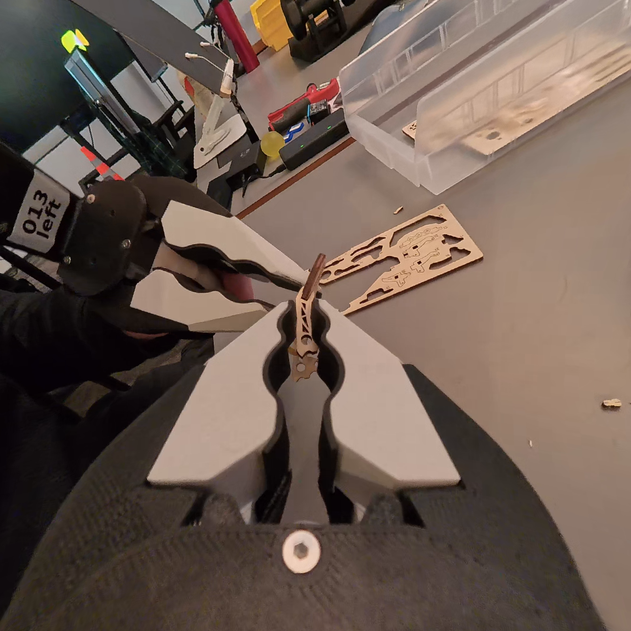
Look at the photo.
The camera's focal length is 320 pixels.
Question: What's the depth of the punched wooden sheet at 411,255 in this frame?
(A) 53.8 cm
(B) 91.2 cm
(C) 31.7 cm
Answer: C

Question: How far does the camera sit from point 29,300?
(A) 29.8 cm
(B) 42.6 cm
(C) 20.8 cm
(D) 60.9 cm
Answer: A

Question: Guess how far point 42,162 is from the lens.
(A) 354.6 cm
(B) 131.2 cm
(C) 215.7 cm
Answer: A

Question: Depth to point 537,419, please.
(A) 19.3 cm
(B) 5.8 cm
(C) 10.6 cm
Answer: A

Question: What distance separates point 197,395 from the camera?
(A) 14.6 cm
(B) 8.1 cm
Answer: B

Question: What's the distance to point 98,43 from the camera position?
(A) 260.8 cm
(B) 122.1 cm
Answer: A

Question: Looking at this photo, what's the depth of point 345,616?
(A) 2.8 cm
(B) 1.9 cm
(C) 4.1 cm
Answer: C

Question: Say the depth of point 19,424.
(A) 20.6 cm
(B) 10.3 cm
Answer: A

